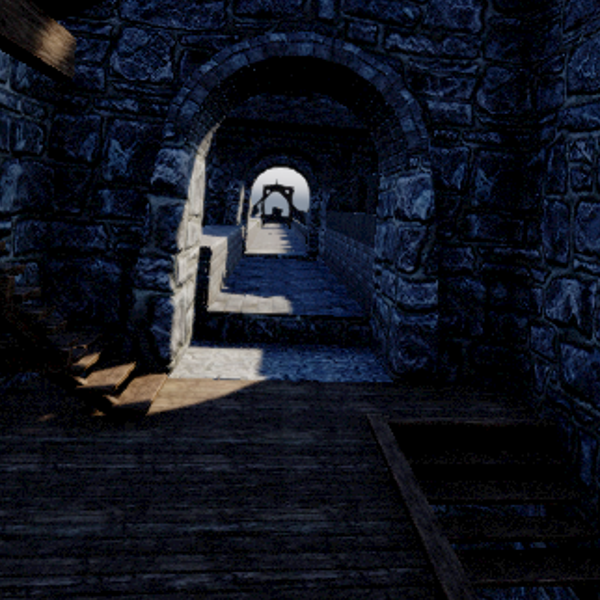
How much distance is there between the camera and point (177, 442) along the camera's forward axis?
5.83 meters

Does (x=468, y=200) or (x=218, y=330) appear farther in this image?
(x=218, y=330)

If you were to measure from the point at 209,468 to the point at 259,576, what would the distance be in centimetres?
153

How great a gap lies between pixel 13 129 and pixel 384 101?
167 inches

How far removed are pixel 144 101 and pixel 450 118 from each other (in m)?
3.90

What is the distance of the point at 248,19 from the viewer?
717cm

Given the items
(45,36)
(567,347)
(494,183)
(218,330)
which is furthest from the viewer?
(218,330)

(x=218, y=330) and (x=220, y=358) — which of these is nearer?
(x=220, y=358)

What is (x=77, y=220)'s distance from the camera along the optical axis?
7.50m

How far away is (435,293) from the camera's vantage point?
7.61 m

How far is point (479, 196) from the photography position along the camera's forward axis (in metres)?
7.65

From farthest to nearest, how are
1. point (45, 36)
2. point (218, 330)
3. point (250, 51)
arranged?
1. point (218, 330)
2. point (250, 51)
3. point (45, 36)

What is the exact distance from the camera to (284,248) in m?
32.2

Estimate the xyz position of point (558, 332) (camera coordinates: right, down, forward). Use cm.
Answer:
(296, 35, 666)

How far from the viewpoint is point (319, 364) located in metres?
8.74

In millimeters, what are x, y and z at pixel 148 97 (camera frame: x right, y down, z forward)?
(-1852, -2529, 7298)

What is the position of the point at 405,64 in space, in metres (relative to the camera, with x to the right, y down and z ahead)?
(1.38, -3.10, 7.33)

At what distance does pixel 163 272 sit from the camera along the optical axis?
291 inches

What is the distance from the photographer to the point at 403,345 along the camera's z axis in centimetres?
769

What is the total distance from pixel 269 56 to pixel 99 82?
208 cm

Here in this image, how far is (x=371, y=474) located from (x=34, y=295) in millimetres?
3028

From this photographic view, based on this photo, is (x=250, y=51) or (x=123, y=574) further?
(x=250, y=51)

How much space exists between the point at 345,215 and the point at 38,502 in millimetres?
10435
